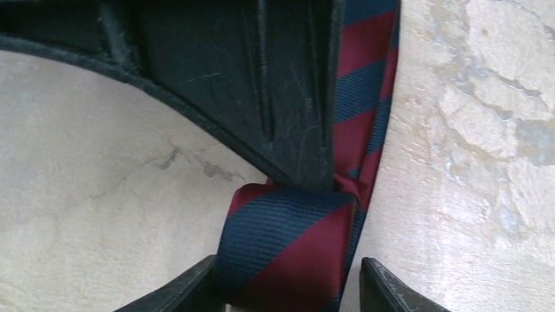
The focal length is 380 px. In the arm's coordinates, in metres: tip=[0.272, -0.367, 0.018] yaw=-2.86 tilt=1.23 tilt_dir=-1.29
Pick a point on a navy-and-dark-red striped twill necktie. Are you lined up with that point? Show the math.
Navy-and-dark-red striped twill necktie: at (291, 230)
Spot straight below the gripper: (292, 266)
Gap right in the picture ≈ 0.001 m
Gap up in the picture ≈ 0.003 m
Picture right, in the arm's axes = (cos(yaw), sin(yaw)) = (cos(-2.86), sin(-2.86)) = (-0.961, -0.278)
Picture up, in the arm's axes = (-sin(yaw), cos(yaw)) = (0.278, -0.961)
Move = gap right · picture right + gap up · picture up = 0.001 · (-0.961, -0.278) + 0.003 · (0.278, -0.961) = (0.000, -0.003) m
Target = tip + move = (0.272, -0.367) + (0.000, -0.003) = (0.272, -0.370) m
Length of the move = √(0.000² + (-0.003)²) = 0.003 m
Lined up (within 0.02 m)? 0.003 < 0.02, so yes
